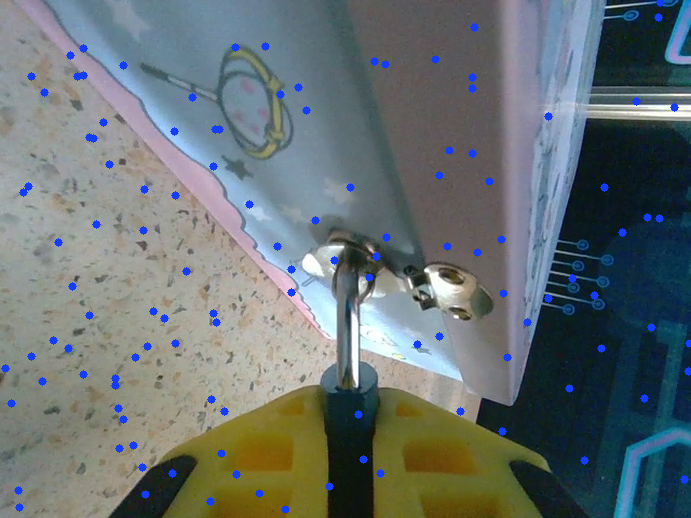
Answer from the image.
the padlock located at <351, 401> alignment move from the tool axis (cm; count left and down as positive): (0.0, -1.8)
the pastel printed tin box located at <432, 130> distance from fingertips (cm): 6.8
